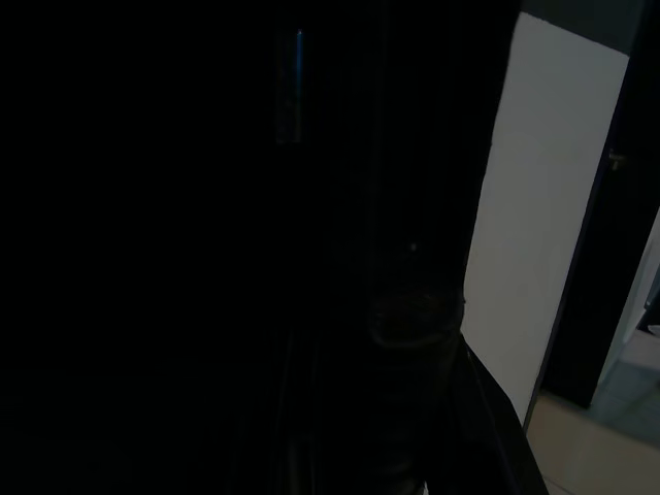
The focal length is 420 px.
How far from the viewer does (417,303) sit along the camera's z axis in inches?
2.67

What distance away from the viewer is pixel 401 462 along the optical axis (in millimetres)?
71

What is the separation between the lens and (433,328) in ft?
0.218

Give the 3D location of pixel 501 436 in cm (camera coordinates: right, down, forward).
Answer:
(2.7, 3.0, 6.4)

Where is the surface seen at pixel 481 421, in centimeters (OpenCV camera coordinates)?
(2.4, 2.9, 6.5)

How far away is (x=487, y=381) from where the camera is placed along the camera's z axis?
71 millimetres

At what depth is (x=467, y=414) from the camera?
0.066 m

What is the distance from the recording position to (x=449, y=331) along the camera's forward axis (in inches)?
2.65

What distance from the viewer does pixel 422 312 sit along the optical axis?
67 millimetres

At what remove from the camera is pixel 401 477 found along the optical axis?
0.239 ft

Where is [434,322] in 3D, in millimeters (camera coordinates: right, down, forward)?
(17, 13, 67)

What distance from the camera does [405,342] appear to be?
0.065 metres

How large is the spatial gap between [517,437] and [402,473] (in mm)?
21
